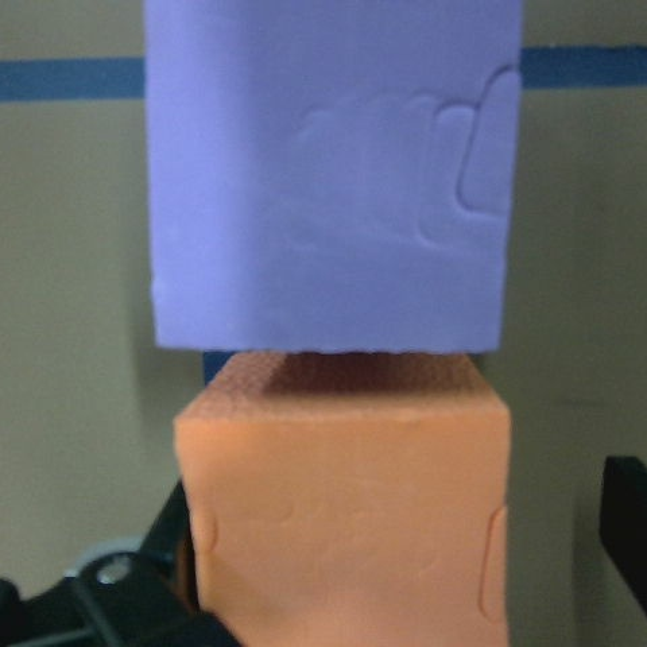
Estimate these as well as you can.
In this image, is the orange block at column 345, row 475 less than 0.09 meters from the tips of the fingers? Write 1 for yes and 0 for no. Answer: 1
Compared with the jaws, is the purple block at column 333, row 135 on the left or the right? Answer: Left
